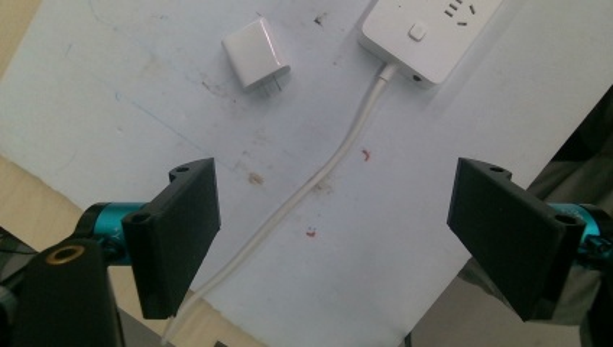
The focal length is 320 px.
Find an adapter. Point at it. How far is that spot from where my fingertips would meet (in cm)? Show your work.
Where the fingertips would meet: pixel (333, 194), depth ≈ 11.4 cm
Adapter: pixel (256, 54), depth ≈ 27.8 cm
Ahead = object depth - fingertip depth = 27.8 - 11.4 = 16.4 cm
Right of the fingertips ≈ -5.4 cm
Down from the fingertips ≈ -11.3 cm
Total distance = √(ahead² + right² + down²) = √(16.4² + (-5.4)² + (-11.3)²) = 20.6 cm
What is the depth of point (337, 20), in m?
0.297
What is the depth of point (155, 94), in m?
0.316
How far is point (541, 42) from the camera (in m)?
0.287
